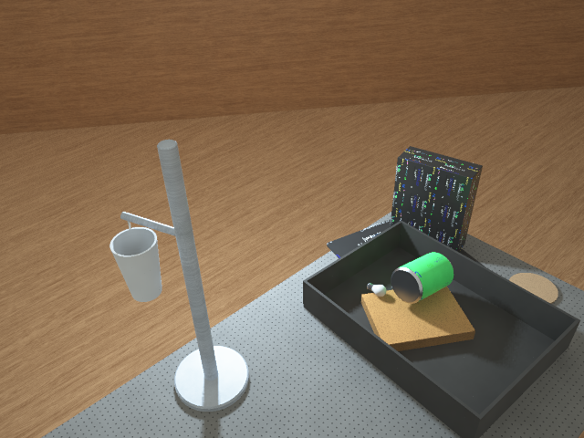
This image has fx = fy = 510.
Figure out whether the box at (x=417, y=319) or the spot at (x=199, y=218) is nearer the camera.
the box at (x=417, y=319)
If you stretched a string from the coaster at (x=537, y=286) straight to the can at (x=422, y=277), how long would it be, in inches?
roughly 11.7 in
Find the depth of the spot at (x=186, y=358). Report lengths in inches.
roughly 38.1 in
Is the cup at (x=139, y=265) further back in the scene than the spot at (x=370, y=294)?
no
Given the spot at (x=239, y=268) and the coaster at (x=537, y=286), return the one closer to the camera.
the coaster at (x=537, y=286)
